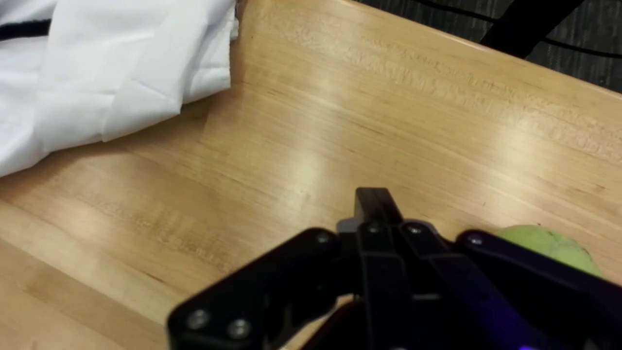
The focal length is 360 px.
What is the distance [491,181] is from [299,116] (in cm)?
14.4

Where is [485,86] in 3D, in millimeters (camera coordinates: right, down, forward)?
(126, -64, 258)

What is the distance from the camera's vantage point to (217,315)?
0.276 feet

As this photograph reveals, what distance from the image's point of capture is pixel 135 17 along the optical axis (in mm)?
260

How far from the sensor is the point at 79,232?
0.27m

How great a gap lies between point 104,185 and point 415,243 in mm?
253

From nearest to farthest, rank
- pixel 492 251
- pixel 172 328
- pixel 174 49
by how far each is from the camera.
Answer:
1. pixel 172 328
2. pixel 492 251
3. pixel 174 49

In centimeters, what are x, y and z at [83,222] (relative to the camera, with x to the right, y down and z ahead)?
(-17.6, 3.7, 27.5)

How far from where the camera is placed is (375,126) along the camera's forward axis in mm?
261

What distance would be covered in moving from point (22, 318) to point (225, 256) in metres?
0.16

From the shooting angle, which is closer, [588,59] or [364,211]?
[364,211]

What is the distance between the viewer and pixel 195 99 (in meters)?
0.26

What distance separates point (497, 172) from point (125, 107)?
260mm

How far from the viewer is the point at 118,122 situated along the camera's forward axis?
0.25 metres

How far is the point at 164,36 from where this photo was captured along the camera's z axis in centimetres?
24.6

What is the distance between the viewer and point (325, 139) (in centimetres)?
26.4

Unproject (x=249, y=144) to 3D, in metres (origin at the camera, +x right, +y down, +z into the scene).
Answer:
(-0.047, -0.023, 0.269)

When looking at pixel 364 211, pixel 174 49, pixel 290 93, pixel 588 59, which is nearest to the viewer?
pixel 364 211

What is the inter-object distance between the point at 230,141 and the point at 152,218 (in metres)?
0.08

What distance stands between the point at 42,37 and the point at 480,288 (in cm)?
34.1

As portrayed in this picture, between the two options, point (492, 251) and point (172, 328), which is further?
point (492, 251)

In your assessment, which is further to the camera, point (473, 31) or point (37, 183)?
point (473, 31)

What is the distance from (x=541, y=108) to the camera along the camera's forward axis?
252mm
